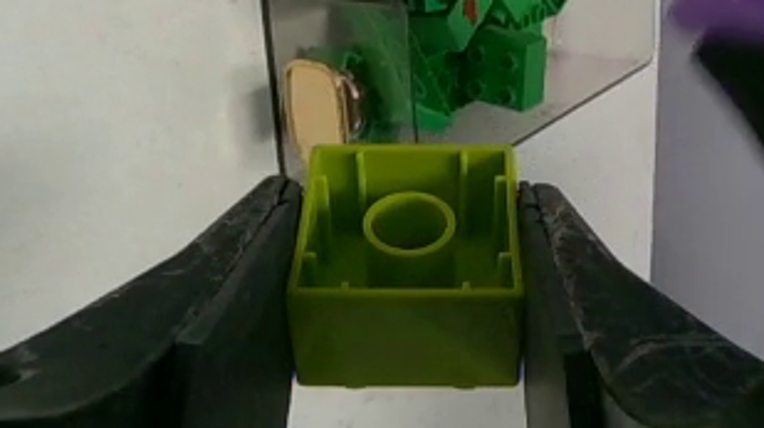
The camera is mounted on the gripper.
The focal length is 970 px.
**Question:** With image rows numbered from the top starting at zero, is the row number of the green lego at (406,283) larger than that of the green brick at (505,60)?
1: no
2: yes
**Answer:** 2

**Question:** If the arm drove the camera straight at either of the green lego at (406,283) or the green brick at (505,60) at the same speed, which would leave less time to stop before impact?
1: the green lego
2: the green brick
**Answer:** 1

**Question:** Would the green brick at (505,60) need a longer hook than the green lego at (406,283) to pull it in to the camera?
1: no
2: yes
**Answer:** 2

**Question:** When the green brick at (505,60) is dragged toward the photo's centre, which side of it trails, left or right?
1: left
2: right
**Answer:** 2

